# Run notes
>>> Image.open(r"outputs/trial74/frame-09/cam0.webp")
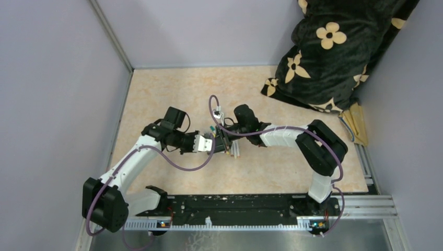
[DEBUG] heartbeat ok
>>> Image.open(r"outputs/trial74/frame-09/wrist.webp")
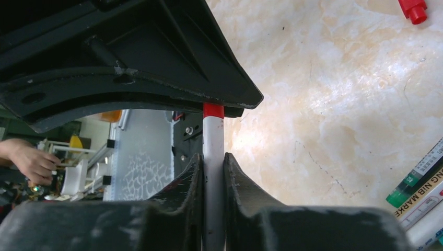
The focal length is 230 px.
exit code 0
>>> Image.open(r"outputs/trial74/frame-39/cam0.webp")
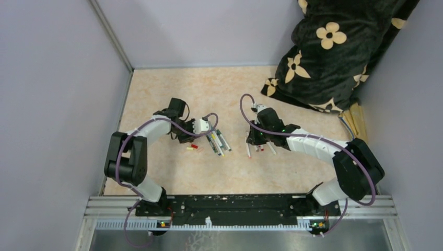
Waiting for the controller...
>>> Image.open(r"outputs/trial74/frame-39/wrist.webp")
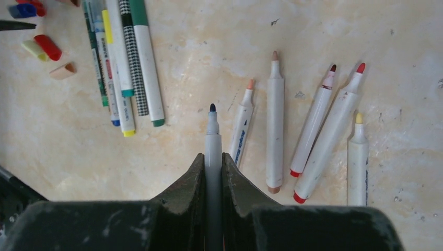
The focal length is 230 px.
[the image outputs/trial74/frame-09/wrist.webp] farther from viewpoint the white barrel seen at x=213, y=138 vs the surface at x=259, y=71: surface at x=259, y=71
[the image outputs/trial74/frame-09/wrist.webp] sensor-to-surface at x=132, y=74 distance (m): 0.098
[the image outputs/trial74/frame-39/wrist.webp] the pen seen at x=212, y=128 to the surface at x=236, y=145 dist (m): 0.076
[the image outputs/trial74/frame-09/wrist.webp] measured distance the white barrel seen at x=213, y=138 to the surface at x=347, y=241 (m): 0.100
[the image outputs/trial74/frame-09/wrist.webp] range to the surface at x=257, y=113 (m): 0.288
